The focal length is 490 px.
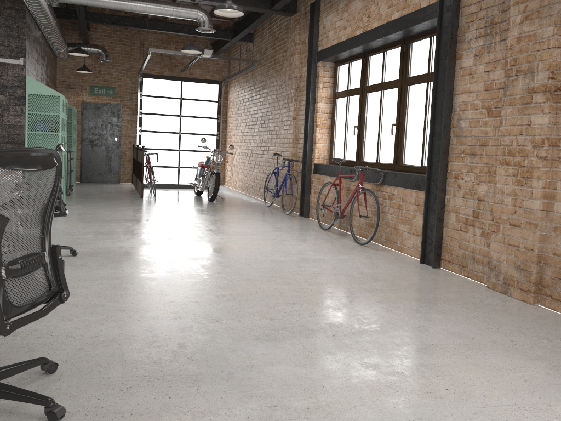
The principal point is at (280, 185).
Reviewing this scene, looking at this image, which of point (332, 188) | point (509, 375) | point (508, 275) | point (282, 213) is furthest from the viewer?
point (282, 213)

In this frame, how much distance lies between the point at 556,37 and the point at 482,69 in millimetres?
809

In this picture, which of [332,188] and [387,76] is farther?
[332,188]

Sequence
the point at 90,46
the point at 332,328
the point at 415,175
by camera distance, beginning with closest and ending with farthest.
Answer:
the point at 332,328 → the point at 415,175 → the point at 90,46

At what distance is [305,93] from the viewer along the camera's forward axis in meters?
8.37

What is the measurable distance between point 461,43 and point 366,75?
2.28m

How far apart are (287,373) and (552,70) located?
2987mm

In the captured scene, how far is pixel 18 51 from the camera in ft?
24.9

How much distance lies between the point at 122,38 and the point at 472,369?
12.4 meters

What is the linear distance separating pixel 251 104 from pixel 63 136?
4.53 m

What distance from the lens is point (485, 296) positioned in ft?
13.1

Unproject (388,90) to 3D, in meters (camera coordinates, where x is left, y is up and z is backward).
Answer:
(-1.43, 1.25, -6.40)

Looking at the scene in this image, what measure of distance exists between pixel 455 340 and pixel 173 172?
11.4 m

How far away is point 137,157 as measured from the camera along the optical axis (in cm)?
1139

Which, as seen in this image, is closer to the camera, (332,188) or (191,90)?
(332,188)

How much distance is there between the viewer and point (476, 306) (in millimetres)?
3701

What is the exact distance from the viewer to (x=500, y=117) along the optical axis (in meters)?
4.22

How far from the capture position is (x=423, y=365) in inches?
103

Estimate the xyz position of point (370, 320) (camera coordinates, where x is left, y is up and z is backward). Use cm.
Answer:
(-61, -91, -328)

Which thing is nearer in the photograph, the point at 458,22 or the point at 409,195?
the point at 458,22

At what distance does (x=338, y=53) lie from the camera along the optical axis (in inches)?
282

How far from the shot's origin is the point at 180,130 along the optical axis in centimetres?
1350

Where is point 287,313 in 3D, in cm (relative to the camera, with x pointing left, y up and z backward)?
(-5, -88, -335)
